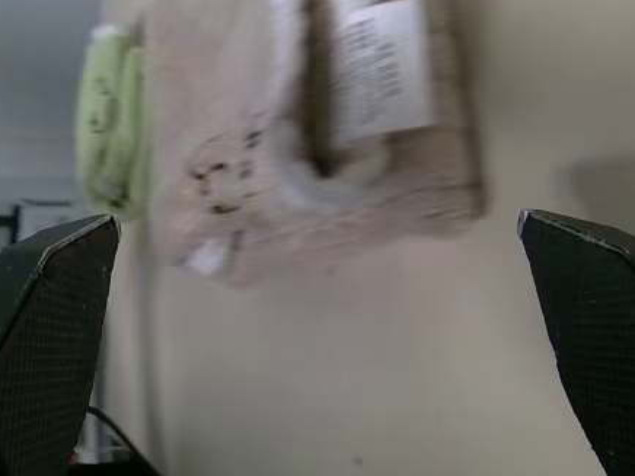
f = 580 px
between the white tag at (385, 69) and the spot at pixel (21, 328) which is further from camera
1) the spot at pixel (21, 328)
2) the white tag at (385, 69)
2)

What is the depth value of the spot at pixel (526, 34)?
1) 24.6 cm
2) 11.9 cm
2)

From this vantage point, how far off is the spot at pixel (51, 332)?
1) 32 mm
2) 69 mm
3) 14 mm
2)

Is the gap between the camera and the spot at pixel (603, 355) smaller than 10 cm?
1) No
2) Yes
2)

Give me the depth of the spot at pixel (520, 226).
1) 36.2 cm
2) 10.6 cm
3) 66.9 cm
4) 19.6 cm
2)

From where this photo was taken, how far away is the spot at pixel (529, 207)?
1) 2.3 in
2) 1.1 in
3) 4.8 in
3)

